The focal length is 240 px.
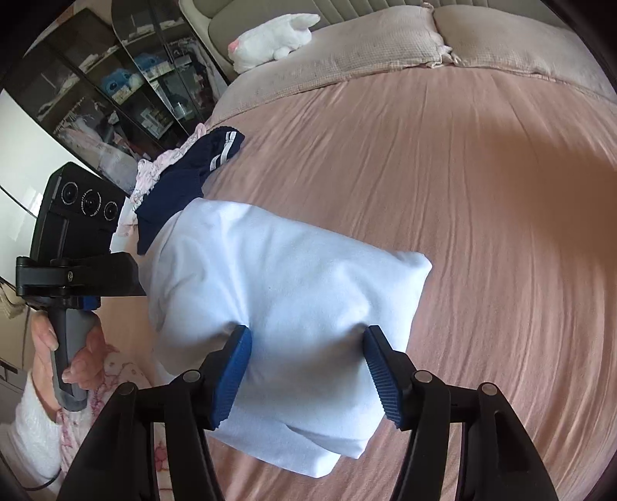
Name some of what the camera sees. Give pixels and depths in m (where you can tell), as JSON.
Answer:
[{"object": "white plush toy", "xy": [270, 39]}, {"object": "light blue garment", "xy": [278, 270], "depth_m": 0.127}, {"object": "pink bedsheet", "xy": [482, 193], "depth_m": 0.146}, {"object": "navy garment", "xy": [193, 174], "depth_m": 0.350}]

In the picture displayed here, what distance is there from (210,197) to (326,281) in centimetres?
31.3

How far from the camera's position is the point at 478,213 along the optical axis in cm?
14.2

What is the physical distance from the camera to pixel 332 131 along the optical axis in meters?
0.275

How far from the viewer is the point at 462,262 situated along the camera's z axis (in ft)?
0.451

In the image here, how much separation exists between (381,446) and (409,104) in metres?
0.353

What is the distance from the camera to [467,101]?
0.190 meters

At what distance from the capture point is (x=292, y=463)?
102 millimetres

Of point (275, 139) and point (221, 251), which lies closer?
point (221, 251)

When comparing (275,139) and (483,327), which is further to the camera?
(275,139)

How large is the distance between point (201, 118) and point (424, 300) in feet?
5.738

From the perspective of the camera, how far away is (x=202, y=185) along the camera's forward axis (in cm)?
36.0

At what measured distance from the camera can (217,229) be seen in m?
0.136

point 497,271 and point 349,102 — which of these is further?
point 349,102

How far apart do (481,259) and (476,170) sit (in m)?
0.088

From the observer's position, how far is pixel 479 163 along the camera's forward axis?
0.512ft

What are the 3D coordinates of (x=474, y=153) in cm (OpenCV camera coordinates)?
(15.4, -10.6, 16.2)

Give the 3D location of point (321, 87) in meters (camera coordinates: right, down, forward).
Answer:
(0.025, -0.367, 0.383)
